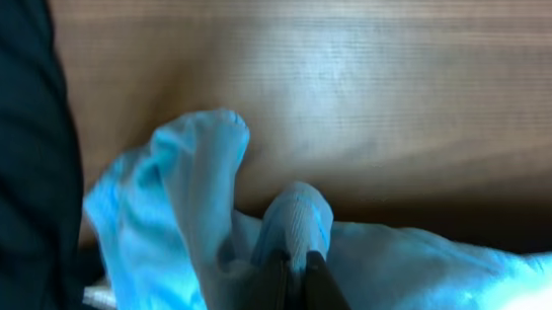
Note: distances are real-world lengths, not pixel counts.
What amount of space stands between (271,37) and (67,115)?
0.15m

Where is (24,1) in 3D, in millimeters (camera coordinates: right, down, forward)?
(-154, -94, 208)

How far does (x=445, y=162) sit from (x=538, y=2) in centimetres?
14.0

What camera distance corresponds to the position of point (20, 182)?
231 mm

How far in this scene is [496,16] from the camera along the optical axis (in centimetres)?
23.7

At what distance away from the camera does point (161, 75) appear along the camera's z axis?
0.767 ft

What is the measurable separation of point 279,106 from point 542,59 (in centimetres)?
21.4

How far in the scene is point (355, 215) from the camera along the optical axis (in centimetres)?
26.8

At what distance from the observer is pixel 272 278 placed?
74mm

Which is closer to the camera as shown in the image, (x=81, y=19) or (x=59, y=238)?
(x=81, y=19)

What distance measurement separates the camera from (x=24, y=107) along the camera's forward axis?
22.0 centimetres

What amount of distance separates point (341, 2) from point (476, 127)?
0.481 ft

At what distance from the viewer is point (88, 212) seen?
9.71 inches

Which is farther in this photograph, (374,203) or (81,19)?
(374,203)

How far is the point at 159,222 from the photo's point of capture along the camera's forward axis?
231 millimetres

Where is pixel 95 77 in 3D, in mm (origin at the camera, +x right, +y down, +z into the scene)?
(-124, -54, 231)

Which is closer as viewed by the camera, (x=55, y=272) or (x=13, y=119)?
(x=13, y=119)

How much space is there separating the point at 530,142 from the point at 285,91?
21.1cm

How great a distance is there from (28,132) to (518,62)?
35.9 cm

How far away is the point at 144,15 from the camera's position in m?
0.22

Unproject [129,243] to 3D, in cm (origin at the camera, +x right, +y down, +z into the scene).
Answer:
(-10.1, 6.1, 23.3)
